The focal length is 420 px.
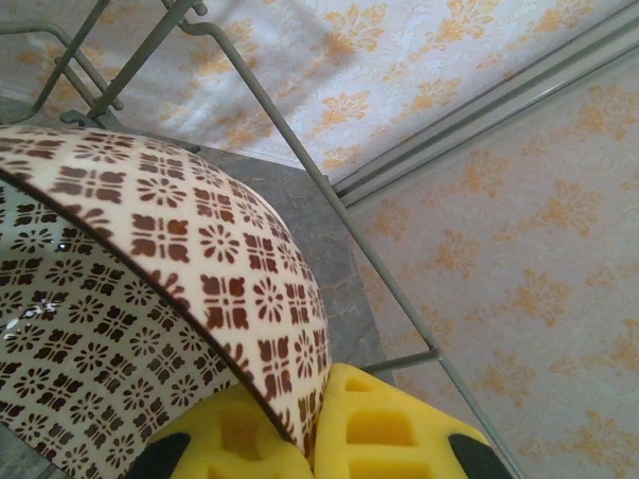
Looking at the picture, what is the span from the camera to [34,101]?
26.3 centimetres

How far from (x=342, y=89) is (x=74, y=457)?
1.050 feet

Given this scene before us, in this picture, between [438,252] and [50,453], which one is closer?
[50,453]

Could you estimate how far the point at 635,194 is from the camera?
373 mm

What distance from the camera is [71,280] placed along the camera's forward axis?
0.122 m

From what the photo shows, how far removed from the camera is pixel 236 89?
0.317 m

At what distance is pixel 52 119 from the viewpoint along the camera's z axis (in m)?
0.270

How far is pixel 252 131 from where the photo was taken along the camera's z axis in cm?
37.8

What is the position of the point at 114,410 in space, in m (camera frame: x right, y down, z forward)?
(-0.062, 0.052, 0.126)

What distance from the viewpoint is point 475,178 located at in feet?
1.517

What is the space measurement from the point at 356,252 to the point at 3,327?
0.458m

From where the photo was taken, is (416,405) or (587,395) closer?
(416,405)

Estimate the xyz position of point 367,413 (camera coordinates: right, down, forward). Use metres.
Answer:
(0.008, 0.030, 0.071)

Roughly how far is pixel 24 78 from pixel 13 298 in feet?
0.645

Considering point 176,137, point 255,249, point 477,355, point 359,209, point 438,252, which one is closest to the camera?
point 255,249

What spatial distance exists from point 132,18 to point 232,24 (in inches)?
2.31

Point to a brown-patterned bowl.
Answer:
(134,267)

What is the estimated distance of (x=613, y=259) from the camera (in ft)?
1.258
